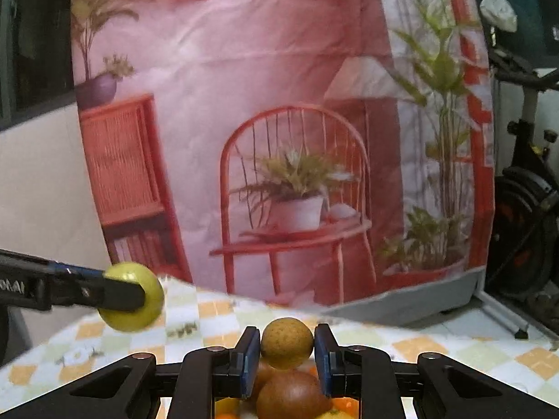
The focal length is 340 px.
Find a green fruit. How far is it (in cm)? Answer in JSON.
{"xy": [154, 298], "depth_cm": 20.0}
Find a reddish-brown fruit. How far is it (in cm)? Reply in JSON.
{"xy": [291, 398], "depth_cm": 25.5}
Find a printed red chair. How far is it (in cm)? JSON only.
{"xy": [292, 240], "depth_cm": 94.8}
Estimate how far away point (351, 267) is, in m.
1.02
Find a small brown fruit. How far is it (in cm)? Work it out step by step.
Position in the image: (287, 342)
Endpoints: (286, 368), (288, 317)
Size in pixels = √((288 - 286)² + (368 - 317)²) = 51 px
Actual size ≈ 2.2 cm
Distance from the camera = focal length · actual size / size in pixels = 340 · 2.2 / 51 = 14.7 cm
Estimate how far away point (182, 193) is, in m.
0.83
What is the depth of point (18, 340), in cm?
109.0
